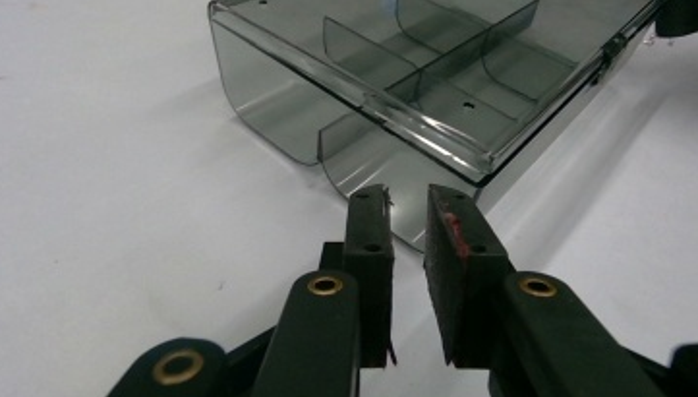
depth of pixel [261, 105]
It's 17.2 centimeters away.

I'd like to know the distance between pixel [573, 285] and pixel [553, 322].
Around 10.1 centimeters.

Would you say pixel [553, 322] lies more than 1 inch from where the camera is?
Yes

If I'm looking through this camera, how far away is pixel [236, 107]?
18.6 centimeters.

